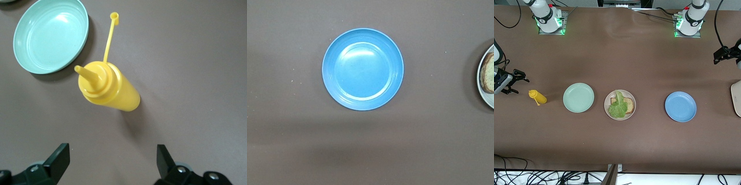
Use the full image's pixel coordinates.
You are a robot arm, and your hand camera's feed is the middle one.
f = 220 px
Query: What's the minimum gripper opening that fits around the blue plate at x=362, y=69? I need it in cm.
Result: 20.0 cm, roughly.
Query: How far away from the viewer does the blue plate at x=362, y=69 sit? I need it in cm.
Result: 56.1 cm or so.
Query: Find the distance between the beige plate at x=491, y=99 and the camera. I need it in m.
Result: Roughly 0.569 m.
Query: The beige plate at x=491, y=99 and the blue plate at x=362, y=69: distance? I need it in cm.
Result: The distance is about 34.2 cm.
